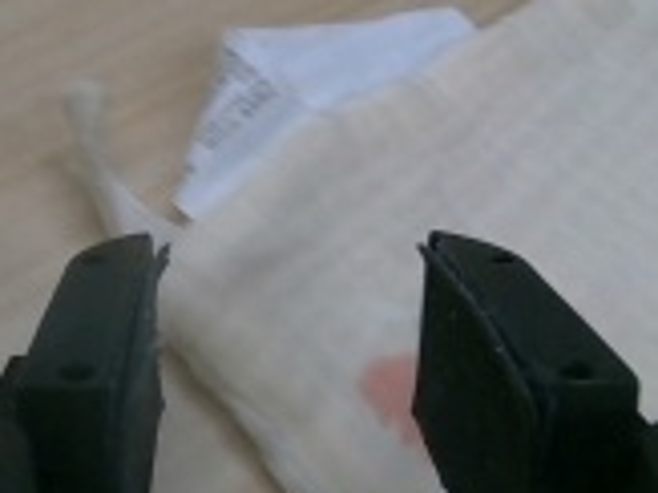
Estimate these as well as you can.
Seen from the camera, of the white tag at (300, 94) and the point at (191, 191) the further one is the white tag at (300, 94).
